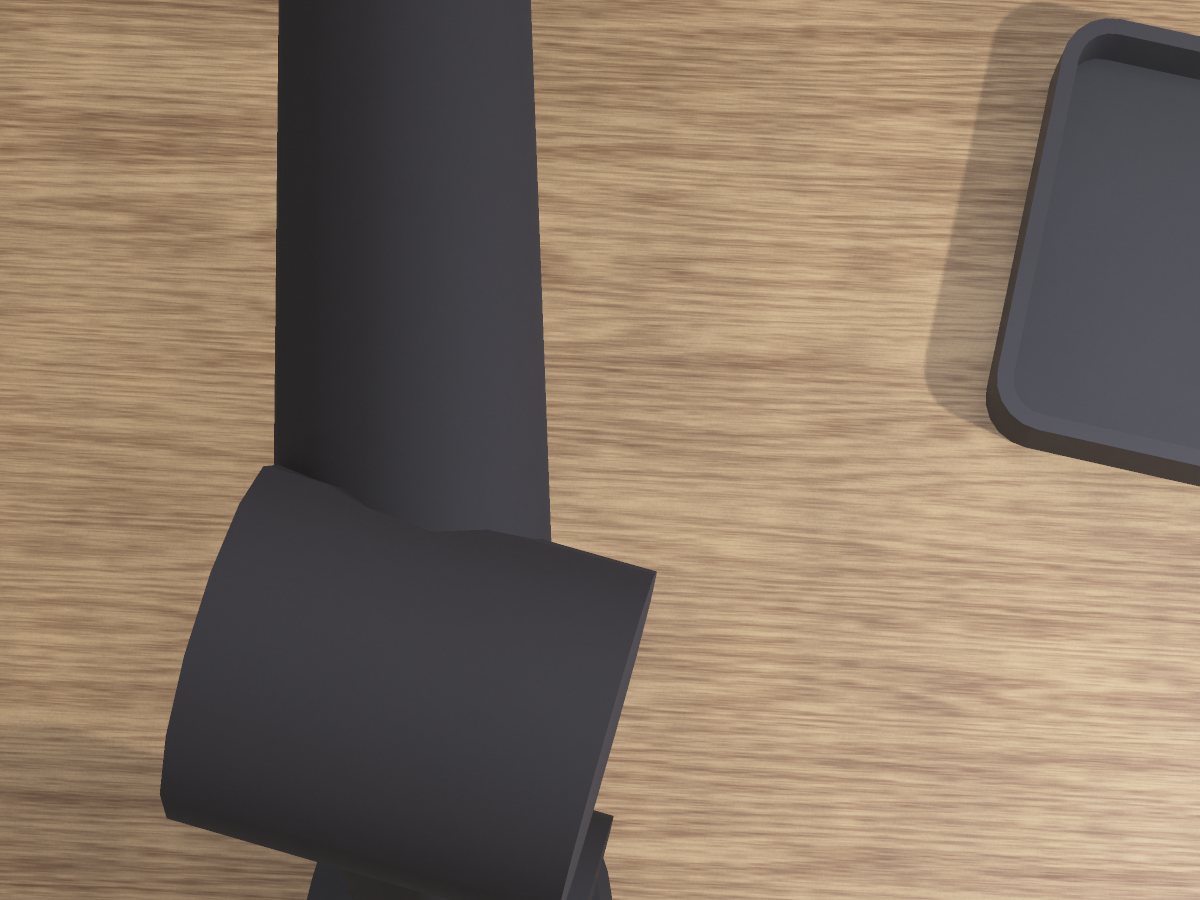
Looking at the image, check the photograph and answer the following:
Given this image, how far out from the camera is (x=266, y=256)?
100.2 cm

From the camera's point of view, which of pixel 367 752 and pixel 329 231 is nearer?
pixel 367 752

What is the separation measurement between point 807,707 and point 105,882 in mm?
248

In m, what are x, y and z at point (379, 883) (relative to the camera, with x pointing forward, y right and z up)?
(0.638, -0.050, -0.099)

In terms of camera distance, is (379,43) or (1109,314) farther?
(1109,314)

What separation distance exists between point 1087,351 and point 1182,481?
0.186 ft

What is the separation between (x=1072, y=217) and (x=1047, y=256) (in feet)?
0.057

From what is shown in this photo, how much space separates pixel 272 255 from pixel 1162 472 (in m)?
0.324

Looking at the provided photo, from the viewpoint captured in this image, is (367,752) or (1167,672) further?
(1167,672)

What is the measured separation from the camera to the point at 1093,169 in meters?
1.006

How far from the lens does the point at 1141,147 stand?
3.306ft

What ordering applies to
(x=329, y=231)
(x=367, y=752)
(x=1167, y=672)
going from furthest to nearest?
(x=1167, y=672)
(x=329, y=231)
(x=367, y=752)

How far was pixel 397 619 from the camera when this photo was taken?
52.6 centimetres

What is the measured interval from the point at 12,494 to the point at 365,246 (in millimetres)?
444

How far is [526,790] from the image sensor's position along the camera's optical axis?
1.712 ft

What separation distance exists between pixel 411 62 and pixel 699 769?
0.425 metres

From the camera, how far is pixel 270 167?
3.309ft

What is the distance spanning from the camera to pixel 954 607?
0.976 metres

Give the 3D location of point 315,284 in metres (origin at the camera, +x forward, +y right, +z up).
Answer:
(0.575, -0.058, 0.034)

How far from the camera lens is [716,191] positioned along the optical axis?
1.007m

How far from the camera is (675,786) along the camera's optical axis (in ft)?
3.157

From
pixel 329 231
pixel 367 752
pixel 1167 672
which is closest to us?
pixel 367 752

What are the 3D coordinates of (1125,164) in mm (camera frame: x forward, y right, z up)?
(1006, 189, 103)
